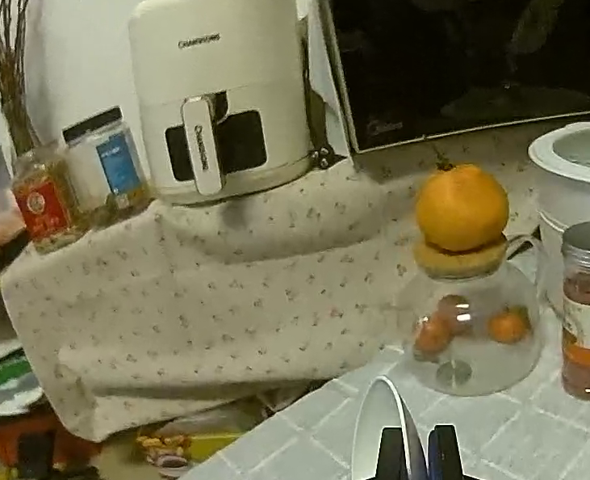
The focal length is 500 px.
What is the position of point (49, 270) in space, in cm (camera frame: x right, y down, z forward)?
(-36.7, 3.0, 67.3)

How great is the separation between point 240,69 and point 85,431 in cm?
59.2

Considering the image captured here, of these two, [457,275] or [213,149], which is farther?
[213,149]

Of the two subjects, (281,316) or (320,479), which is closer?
(320,479)

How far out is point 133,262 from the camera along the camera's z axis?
669 millimetres

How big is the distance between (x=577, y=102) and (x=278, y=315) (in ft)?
1.601

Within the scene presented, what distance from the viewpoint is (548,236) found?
442 mm

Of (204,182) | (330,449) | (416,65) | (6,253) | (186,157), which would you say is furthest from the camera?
(6,253)

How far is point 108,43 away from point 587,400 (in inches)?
36.08

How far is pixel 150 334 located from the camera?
0.691 m

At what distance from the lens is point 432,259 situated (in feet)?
1.344

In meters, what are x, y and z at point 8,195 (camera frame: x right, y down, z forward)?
(-0.611, -0.114, 0.923)

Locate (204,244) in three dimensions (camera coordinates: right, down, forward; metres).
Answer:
(-0.122, 0.004, 0.660)

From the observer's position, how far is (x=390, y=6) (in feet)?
1.666

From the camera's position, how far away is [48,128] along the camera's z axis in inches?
34.61

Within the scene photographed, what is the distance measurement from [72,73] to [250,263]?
54.1 centimetres

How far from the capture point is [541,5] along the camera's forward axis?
49.5cm

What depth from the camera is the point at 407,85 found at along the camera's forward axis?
544 millimetres

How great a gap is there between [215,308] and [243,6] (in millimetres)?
397

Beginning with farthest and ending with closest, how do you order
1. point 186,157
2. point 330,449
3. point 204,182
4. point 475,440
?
1. point 186,157
2. point 204,182
3. point 330,449
4. point 475,440

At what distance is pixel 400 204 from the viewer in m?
0.633

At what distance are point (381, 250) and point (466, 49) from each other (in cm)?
28.7

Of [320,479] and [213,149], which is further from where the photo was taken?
[213,149]
